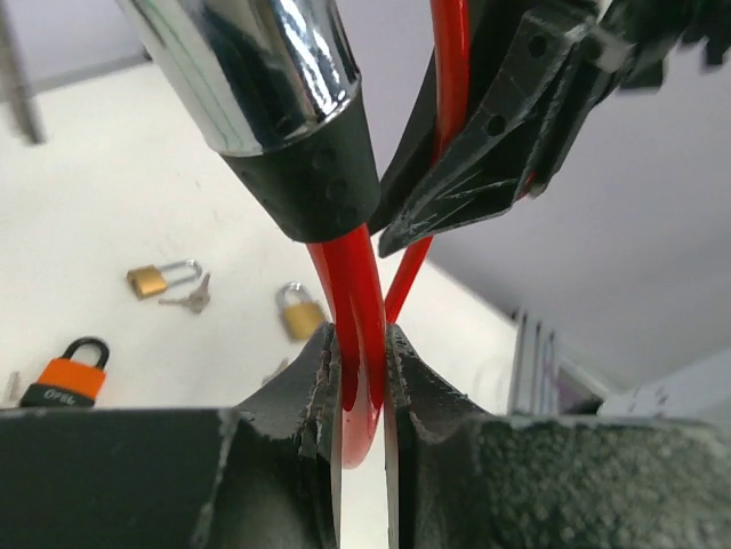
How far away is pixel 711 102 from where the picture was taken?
0.51m

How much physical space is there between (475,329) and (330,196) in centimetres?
61.9

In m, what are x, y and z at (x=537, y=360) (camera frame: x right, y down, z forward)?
(0.267, 0.127, 0.695)

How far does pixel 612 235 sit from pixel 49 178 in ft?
2.32

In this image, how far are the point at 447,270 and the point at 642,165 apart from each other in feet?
1.05

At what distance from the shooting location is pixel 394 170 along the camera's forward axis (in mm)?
218

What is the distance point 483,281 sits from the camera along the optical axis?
0.76 meters

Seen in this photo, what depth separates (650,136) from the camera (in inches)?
21.66

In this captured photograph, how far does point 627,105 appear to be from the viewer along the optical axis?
1.763 feet

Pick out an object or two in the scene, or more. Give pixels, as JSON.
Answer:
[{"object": "red cable", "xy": [356, 309]}]

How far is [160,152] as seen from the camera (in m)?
0.56

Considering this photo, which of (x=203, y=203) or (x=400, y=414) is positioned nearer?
(x=400, y=414)

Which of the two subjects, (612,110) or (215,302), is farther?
(612,110)

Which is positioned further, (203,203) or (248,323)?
(203,203)

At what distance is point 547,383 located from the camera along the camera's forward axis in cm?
67.4

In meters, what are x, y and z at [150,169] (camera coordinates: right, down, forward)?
(-0.262, -0.132, 0.539)

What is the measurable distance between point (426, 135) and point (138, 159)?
456 mm

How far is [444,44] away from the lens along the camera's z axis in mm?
178
